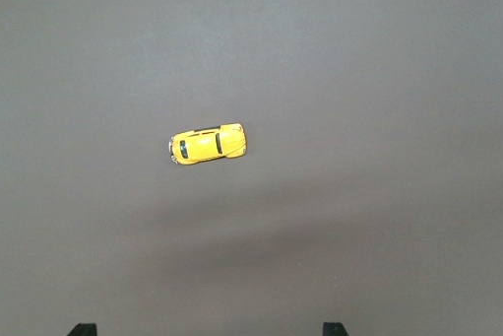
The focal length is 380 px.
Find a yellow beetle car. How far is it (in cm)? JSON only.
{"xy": [194, 146], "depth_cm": 53.0}
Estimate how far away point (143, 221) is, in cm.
58.3
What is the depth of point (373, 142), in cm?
56.1
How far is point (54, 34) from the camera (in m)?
0.526
